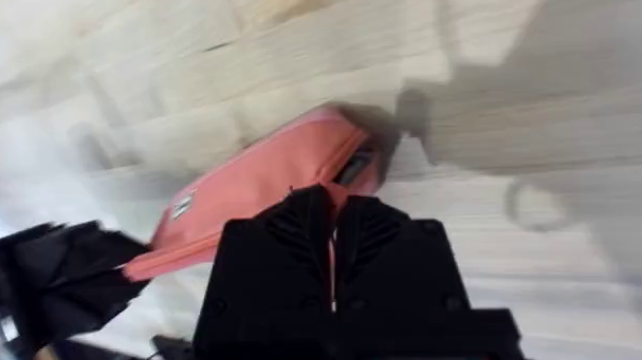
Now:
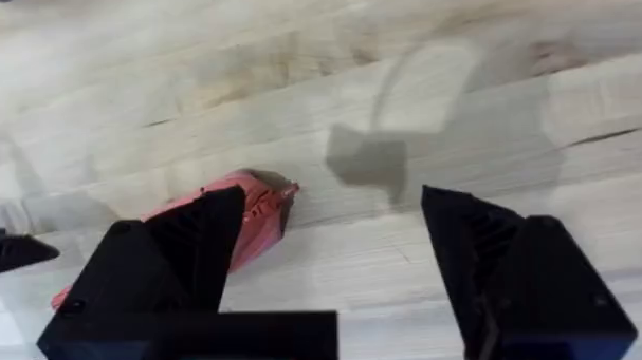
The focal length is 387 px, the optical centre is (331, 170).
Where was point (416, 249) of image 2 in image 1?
[558, 220]
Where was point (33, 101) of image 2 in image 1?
[89, 24]
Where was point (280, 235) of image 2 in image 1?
[372, 190]
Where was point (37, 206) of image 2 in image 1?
[121, 137]
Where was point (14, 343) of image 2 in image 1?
hidden
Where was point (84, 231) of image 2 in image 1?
[166, 165]
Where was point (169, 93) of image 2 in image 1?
[226, 6]
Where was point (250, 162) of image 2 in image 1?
[332, 95]
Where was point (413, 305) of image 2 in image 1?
[543, 283]
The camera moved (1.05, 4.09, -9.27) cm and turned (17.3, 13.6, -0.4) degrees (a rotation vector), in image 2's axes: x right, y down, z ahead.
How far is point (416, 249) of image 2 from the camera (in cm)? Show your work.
In image 1: (558, 220)
Lens distortion: small
With the camera's turn undone = (558, 220) rotated by (-17.3, -13.6, 0.4) degrees = (460, 337)
Shift in y = 337 - 249 = 88 px
Pixels from centre = 337 - 170 = 167 px
Depth = (focal length * move down - pixels from centre * move ahead) / shift = (387 * 4.09 - 167 * (-9.27)) / 88 = (1582.83 - (-1548.09)) / 88 = 3130.92 / 88 = 35.6 cm
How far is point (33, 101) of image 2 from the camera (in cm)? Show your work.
In image 1: (89, 24)
Lens distortion: small
With the camera's turn undone = (89, 24) rotated by (-17.3, -13.6, 0.4) degrees = (-37, 130)
Shift in x = -37 - 33 = -70 px
Pixels from centre = -37 - 331 = -368 px
Depth = (focal length * move right - pixels from centre * move ahead) / shift = (387 * 1.05 - (-368) * (-9.27)) / (-70) = (406.35 - 3411.36) / (-70) = -3005.01 / (-70) = 42.9 cm
